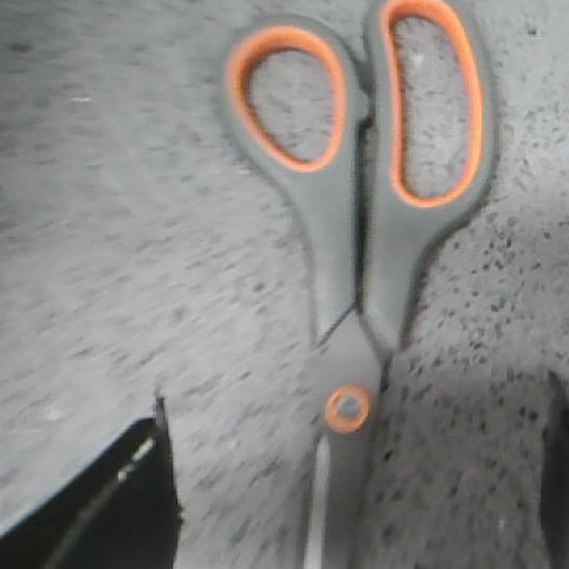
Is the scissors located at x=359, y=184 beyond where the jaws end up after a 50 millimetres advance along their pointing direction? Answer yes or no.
yes
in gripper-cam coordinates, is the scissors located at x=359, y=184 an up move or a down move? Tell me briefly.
It has to go up to point at the scissors located at x=359, y=184.
